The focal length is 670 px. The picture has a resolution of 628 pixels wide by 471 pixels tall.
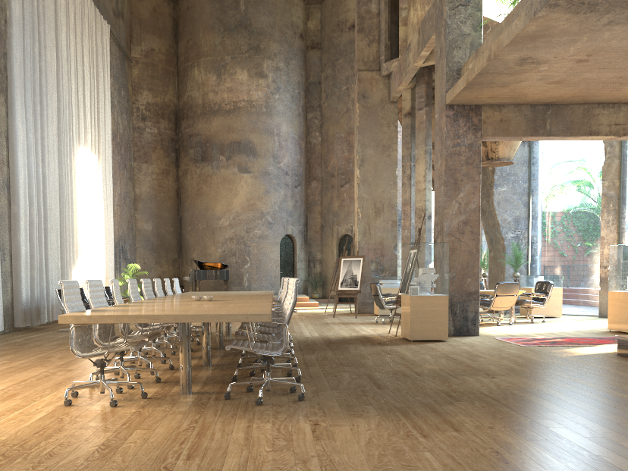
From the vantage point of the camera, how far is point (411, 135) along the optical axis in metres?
19.5

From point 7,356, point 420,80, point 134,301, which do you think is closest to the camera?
point 134,301

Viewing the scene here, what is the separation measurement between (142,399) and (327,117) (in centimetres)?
2185

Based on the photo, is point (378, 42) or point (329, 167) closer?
point (378, 42)

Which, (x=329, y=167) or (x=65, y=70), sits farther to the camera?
(x=329, y=167)

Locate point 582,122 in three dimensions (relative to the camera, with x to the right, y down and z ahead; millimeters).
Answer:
(4460, -1842, 11624)

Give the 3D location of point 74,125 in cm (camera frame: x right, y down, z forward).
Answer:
(-600, -273, 1695)

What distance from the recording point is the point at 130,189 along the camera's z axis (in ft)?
78.4

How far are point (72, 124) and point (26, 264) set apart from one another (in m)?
4.84

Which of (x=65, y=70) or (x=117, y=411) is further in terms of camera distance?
(x=65, y=70)

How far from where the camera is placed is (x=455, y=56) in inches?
455

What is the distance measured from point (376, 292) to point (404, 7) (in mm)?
7952

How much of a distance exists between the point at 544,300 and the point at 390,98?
280 inches

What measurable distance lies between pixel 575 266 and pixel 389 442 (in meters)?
33.0

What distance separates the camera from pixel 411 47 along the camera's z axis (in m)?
15.8

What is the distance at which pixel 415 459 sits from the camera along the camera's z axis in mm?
3669

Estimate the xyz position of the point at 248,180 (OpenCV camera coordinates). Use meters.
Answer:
(-2.41, -1.96, 24.71)

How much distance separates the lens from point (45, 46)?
49.2 feet

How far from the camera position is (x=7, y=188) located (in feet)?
42.0

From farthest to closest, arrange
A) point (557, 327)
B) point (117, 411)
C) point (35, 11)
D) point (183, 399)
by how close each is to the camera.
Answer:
point (35, 11), point (557, 327), point (183, 399), point (117, 411)

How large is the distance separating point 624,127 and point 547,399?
7.62 metres

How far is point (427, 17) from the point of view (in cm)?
1422

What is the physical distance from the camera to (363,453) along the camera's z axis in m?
3.78
